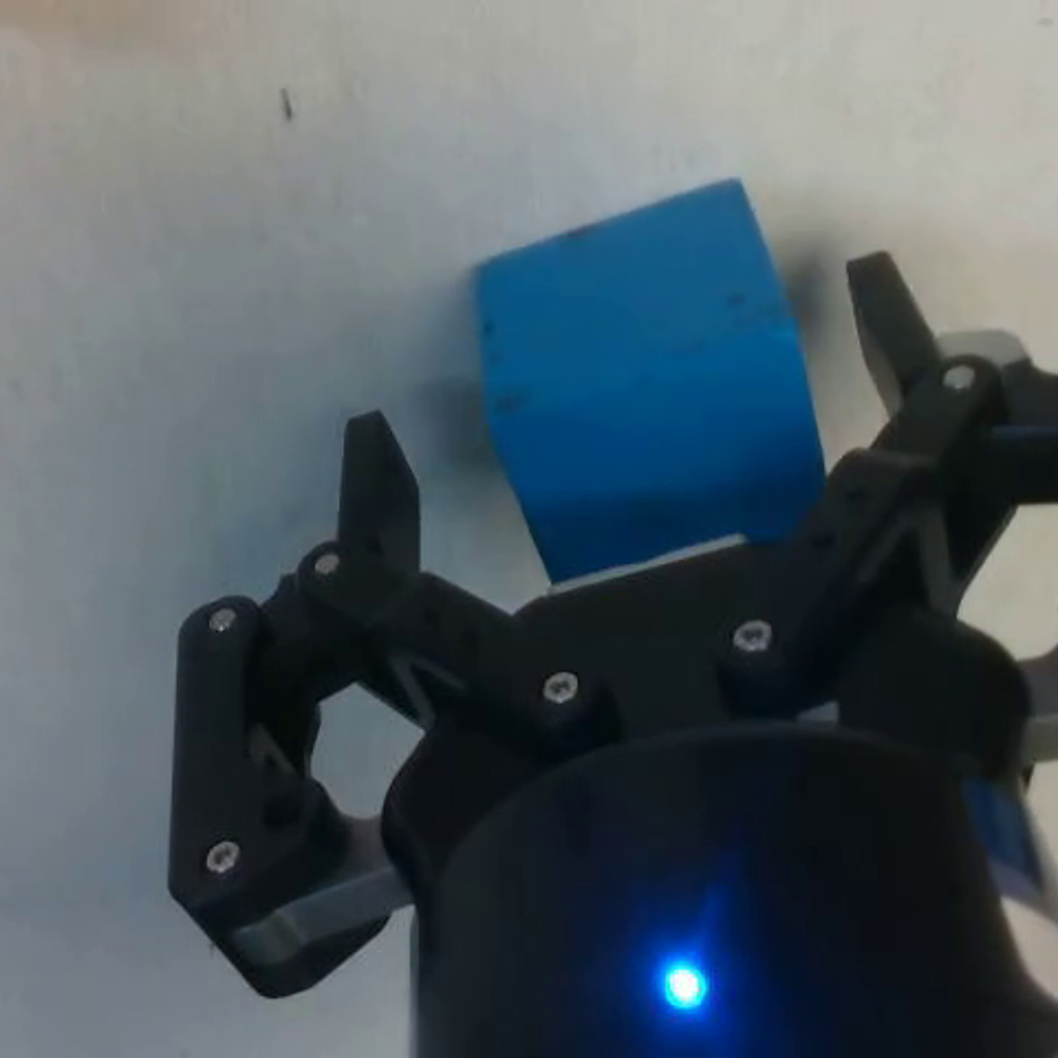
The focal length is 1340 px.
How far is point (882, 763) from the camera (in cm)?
11.8
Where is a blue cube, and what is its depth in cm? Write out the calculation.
Location: (642, 373)
Endpoints: (489, 424), (802, 346)
Size in the image = sqrt((802 - 489)^2 + (424 - 346)^2) = 323 px
True size ≈ 4.9 cm
Depth = focal length * true size / size in the image = 1340 * 4.9 / 323 = 20.3 cm
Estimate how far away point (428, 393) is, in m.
0.268
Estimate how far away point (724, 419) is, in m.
0.208
